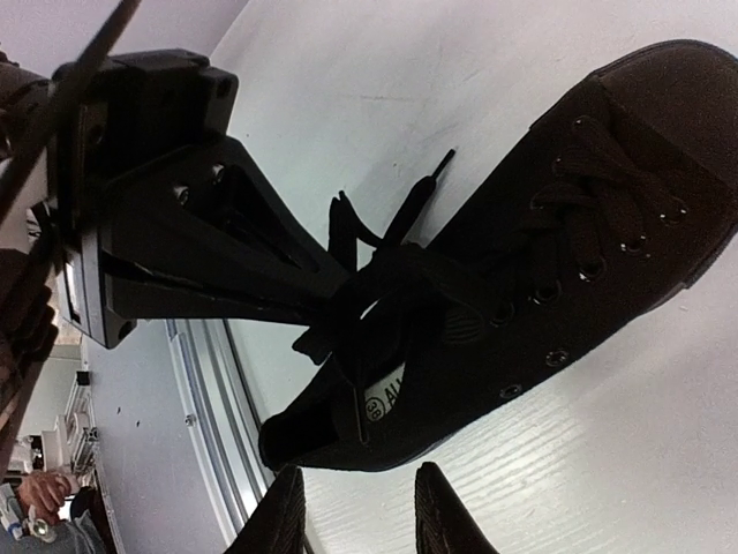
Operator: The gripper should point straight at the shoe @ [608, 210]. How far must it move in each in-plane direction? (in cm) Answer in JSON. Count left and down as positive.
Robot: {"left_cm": -7.4, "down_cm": -5.9}
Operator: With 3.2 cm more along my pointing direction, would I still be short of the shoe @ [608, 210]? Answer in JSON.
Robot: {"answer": true}
